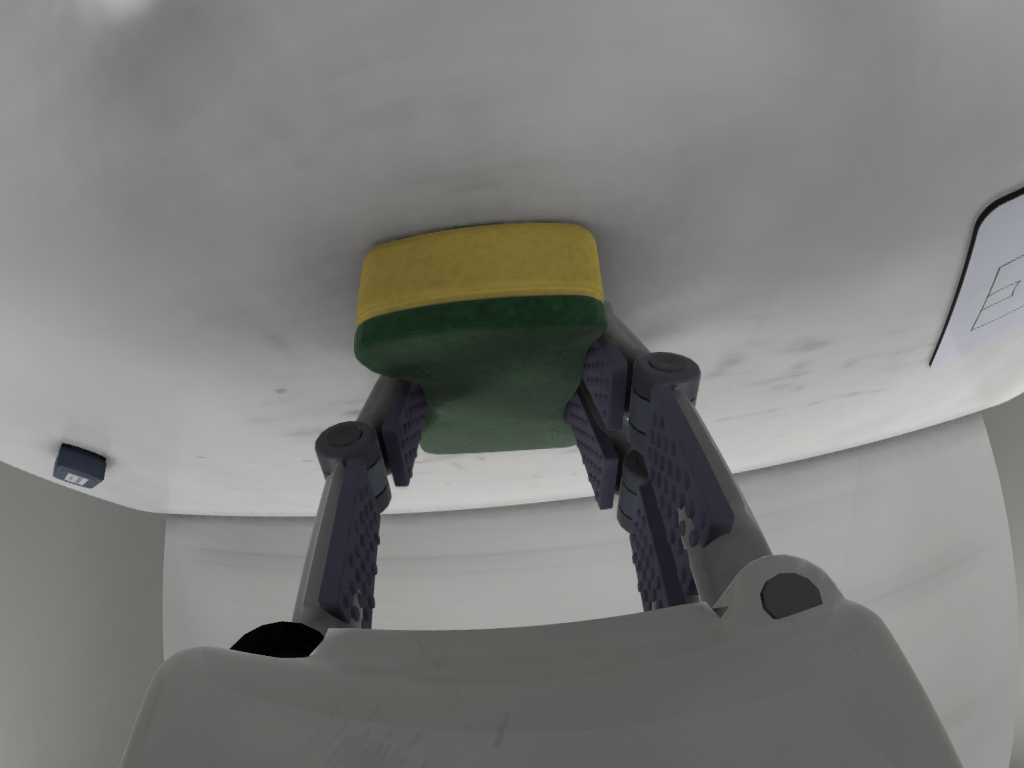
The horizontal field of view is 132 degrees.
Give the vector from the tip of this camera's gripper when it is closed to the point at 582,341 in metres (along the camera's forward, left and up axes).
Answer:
(-0.026, -0.020, 0.013)

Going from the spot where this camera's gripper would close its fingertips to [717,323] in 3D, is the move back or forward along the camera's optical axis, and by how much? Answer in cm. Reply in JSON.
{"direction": "forward", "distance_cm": 3.0}

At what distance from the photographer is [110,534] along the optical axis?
4.410ft

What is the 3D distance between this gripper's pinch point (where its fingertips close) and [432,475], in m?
0.23

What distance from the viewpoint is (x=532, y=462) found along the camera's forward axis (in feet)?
1.06

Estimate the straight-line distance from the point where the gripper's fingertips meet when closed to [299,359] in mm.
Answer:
88

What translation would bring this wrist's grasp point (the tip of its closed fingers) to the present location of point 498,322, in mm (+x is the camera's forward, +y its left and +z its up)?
(-36, -1, 16)

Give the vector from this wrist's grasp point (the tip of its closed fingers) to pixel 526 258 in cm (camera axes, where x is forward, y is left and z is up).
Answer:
(-2.9, -0.7, 3.2)

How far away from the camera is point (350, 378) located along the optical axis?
181 mm

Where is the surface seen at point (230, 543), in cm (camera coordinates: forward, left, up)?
(54.2, 42.1, -23.9)

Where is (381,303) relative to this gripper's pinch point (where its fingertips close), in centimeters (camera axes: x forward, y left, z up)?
(-3.0, 2.7, 2.2)

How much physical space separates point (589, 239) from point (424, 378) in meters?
0.06

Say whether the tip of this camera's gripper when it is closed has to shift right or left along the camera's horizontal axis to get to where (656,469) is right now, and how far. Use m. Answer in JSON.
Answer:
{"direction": "right", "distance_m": 0.031}

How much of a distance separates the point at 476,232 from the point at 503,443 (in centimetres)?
8.9

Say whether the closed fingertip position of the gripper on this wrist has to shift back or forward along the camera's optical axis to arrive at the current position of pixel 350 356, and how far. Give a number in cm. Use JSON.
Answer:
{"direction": "forward", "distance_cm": 3.4}

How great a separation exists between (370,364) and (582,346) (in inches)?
2.05

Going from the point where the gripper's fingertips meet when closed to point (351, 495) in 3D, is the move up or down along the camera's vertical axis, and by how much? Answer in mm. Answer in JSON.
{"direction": "down", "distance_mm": 18}

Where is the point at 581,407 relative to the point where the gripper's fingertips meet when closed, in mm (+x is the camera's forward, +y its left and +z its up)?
(1, -24, -4)

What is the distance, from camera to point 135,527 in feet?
4.93

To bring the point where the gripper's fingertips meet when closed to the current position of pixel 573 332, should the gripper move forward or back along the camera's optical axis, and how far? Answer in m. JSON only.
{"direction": "back", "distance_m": 0.031}
